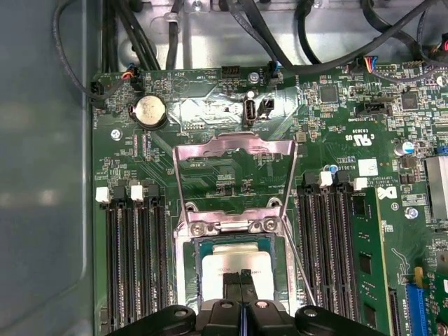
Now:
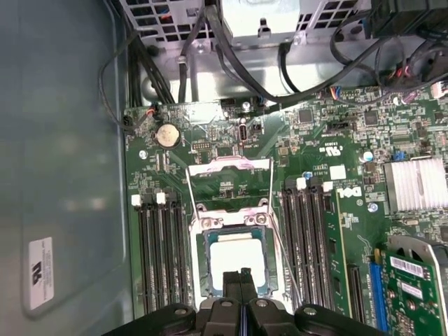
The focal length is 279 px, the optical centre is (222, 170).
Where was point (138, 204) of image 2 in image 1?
[106, 199]
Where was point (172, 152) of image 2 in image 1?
[155, 133]
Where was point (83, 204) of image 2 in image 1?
[11, 195]
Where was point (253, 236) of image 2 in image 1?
[259, 248]
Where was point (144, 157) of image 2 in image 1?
[118, 138]
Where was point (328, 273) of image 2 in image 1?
[356, 297]
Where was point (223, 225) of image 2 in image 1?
[220, 232]
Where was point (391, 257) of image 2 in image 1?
[445, 281]
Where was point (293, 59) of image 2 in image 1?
[313, 26]
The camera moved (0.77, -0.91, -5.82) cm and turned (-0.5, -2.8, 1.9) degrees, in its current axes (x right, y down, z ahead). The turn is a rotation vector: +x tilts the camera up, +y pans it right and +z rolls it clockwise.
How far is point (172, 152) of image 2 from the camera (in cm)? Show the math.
Match in image 1: (155, 133)
Lens distortion: small
Without the rotation = (155, 133) rotated by (0.5, 2.8, -1.9) degrees = (168, 133)
Disparity in y = 133 − 152 = -19 px
Pixels from centre = 133 − 170 = -37 px
Depth = (focal length × move down − pixels from centre × move ahead) / disparity = (279 × (-0.91) − (-37) × (-5.82)) / (-19) = (-253.89 − 215.34) / (-19) = -469.23 / (-19) = 24.7 cm
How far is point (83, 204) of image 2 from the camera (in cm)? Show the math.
Match in image 1: (11, 195)
Lens distortion: small
Without the rotation = (11, 195) rotated by (0.5, 2.8, -1.9) degrees = (33, 198)
Disparity in x = 33 − 83 = -50 px
Pixels from centre = 33 − 222 = -189 px
Depth = (focal length × move right − pixels from centre × move ahead) / disparity = (279 × 0.77 − (-189) × (-5.82)) / (-50) = (214.83 − 1099.98) / (-50) = -885.15 / (-50) = 17.7 cm
